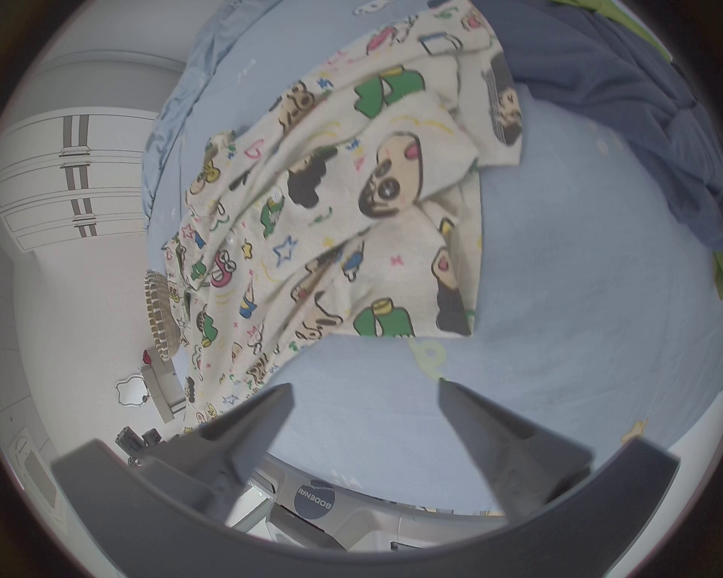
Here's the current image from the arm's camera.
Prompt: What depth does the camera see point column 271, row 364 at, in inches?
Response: 7.5 in.

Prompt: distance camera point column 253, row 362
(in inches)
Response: That's 7.5 in.

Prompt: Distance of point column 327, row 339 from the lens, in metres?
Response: Roughly 0.169 m.

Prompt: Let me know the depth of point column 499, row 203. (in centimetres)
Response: Close to 9.3 cm.

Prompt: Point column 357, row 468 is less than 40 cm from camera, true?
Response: yes

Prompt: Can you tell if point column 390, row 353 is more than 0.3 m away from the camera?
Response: no

